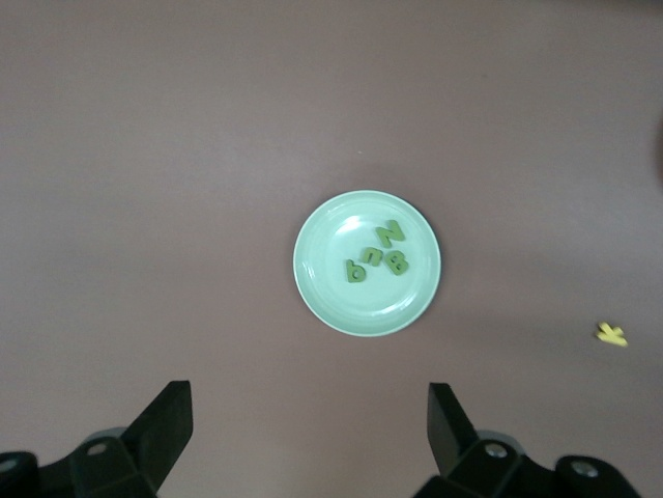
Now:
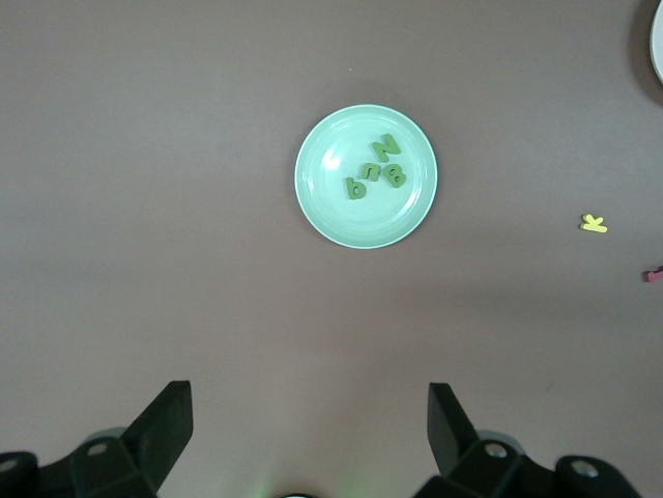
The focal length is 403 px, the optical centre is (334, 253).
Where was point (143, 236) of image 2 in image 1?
[141, 295]
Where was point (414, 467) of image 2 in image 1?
out of view
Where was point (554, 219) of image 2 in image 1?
[567, 325]
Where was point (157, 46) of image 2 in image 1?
[175, 115]
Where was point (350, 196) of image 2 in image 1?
[349, 279]
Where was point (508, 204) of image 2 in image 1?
[516, 304]
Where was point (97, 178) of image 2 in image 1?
[105, 235]
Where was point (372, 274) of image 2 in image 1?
[366, 361]
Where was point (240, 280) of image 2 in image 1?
[231, 351]
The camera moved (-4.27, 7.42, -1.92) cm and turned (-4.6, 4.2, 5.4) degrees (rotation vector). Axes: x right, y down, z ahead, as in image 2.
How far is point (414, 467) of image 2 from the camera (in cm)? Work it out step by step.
Match in image 1: out of view, so can't triangulate
Depth ~ 66.8 cm
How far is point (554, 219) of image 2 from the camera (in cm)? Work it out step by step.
Match in image 1: (567, 325)
Lens distortion: small
Corrected for the turn = (567, 325) rotated by (4.6, -4.2, -5.4) degrees = (531, 270)
Disparity in y = 270 - 219 = 51 px
Pixels from centre = 270 - 253 = 17 px
Depth = (focal length * move down - pixels from centre * move ahead) / disparity = (403 * 7.42 - 17 * (-1.92)) / 51 = (2990.26 - (-32.64)) / 51 = 3022.9 / 51 = 59.3 cm
